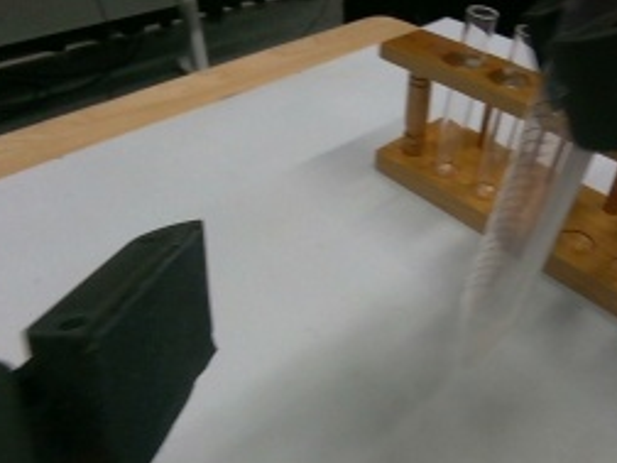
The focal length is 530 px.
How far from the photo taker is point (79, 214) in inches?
12.94

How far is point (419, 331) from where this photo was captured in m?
0.247

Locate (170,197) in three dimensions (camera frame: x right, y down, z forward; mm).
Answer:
(-83, -21, 337)

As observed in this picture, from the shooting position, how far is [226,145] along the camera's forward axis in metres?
0.379

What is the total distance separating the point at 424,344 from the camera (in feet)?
0.791

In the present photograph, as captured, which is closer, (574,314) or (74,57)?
(574,314)

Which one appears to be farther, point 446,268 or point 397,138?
point 397,138

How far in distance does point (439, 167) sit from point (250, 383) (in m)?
0.172

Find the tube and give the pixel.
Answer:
(522, 202)

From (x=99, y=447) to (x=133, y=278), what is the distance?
2.3cm

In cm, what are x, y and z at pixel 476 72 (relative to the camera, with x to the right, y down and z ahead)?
(8.5, -8.0, 26.1)

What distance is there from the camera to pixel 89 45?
82.14 inches

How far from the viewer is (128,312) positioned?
2.96 inches

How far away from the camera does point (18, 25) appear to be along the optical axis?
60.69 inches

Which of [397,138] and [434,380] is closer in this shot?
[434,380]

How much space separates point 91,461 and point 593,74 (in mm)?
97

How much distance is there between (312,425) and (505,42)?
1.401 feet

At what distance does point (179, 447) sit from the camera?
21.4 cm
